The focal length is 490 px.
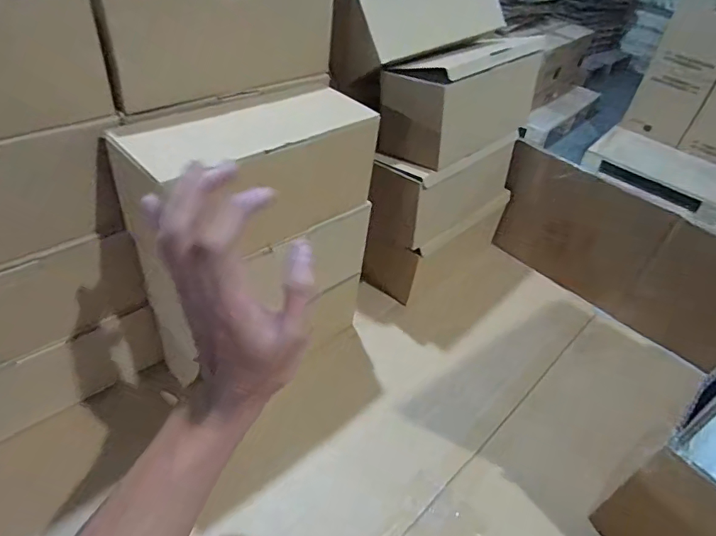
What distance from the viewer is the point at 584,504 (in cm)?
49.5

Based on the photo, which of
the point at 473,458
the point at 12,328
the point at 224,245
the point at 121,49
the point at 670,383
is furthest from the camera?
the point at 670,383

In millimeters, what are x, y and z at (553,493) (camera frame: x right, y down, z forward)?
(201, 231, 499)

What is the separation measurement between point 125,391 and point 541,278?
1.933 ft

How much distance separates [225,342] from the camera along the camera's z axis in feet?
0.977

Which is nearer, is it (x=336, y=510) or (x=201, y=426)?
(x=201, y=426)

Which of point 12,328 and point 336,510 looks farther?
point 336,510

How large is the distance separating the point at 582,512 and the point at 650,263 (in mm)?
331

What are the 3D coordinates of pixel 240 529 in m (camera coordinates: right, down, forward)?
(-0.104, 0.233, 0.437)

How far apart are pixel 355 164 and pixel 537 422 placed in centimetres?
36.0

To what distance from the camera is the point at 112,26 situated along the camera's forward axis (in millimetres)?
347

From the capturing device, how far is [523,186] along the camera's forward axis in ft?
2.417

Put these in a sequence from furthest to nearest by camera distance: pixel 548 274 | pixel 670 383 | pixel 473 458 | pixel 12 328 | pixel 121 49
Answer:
pixel 548 274, pixel 670 383, pixel 473 458, pixel 12 328, pixel 121 49

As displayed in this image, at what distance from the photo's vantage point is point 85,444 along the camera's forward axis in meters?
0.526

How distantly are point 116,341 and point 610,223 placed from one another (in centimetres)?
63.4

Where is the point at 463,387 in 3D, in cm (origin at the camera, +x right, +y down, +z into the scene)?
(12.7, 14.4, 58.7)

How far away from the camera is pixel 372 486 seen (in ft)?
1.584

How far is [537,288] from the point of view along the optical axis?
734 millimetres

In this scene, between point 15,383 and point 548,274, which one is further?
point 548,274

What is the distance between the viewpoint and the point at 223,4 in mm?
397

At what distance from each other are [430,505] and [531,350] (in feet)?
0.844

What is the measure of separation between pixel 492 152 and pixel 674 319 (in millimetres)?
310

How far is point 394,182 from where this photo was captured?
57.5cm
